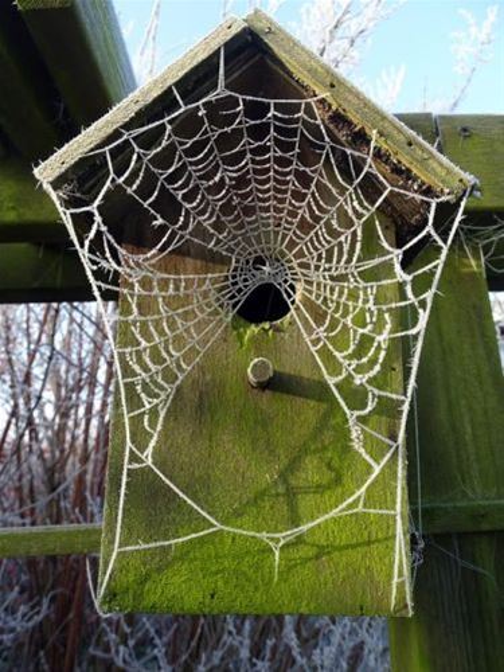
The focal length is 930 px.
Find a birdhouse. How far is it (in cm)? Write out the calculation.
Pixel: (258, 329)
Endpoints: (250, 15), (262, 612)
Size in the image = √((262 - 250)² + (612 - 15)²) = 597 px
Actual size ≈ 26.0 cm
Distance from the camera = focal length · actual size / size in the image = 930 · 26.0 / 597 = 40.5 cm
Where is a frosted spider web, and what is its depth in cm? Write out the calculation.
Pixel: (258, 243)
Endpoints: (174, 90), (407, 602)
Size in the image = √((407 - 174)² + (602 - 90)²) = 563 px
Actual size ≈ 25.8 cm
Distance from the camera = focal length · actual size / size in the image = 930 · 25.8 / 563 = 42.6 cm
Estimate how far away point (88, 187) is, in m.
0.40
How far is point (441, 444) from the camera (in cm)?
44.0
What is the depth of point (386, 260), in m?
0.41
